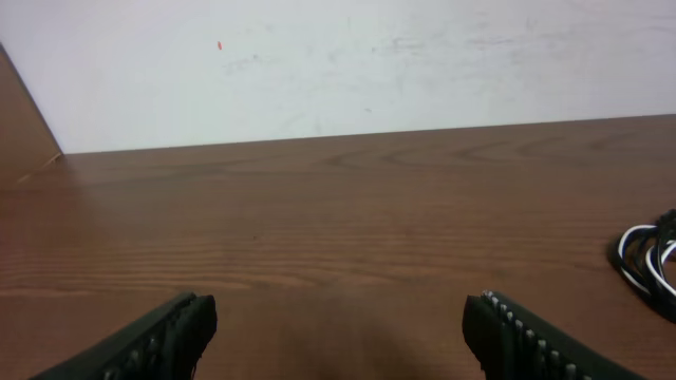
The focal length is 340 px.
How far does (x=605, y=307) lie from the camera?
0.276 meters

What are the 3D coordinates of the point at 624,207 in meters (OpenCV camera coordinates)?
(0.320, 0.019, 0.383)

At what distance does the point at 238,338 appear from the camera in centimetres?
27.8

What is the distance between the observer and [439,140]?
564 millimetres

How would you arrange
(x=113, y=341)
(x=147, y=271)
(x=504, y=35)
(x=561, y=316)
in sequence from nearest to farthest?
(x=113, y=341) < (x=561, y=316) < (x=147, y=271) < (x=504, y=35)

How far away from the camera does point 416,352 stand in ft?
0.843

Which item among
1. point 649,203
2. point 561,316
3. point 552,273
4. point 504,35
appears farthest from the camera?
point 504,35

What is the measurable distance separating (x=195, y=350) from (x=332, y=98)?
0.530 meters

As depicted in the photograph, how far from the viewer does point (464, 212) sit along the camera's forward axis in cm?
39.6

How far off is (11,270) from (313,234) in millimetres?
330

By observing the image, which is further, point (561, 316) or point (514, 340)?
point (561, 316)

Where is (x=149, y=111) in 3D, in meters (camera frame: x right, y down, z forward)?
(-0.337, -0.140, 0.601)

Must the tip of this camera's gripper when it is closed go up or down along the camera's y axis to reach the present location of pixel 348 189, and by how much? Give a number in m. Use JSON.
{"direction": "up", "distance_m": 0.035}

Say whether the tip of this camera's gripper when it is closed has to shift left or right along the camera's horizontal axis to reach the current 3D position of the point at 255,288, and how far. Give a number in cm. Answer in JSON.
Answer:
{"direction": "left", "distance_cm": 7.9}

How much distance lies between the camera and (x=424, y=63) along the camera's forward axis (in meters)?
0.552

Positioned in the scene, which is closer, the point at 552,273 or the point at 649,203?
the point at 552,273

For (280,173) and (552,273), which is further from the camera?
(280,173)

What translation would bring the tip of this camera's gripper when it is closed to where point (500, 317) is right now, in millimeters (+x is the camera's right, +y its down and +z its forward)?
(40, -3, -12)

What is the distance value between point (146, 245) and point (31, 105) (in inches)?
17.15

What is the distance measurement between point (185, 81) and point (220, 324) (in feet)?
1.445

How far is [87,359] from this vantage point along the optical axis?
0.060 meters

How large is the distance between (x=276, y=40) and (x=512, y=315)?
54.9 cm

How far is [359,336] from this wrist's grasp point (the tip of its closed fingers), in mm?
195

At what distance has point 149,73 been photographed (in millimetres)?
568

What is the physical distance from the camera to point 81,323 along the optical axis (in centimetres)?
30.3

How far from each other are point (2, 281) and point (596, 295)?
0.575 meters

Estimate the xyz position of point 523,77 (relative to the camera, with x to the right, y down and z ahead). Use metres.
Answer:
(0.301, -0.186, 0.561)
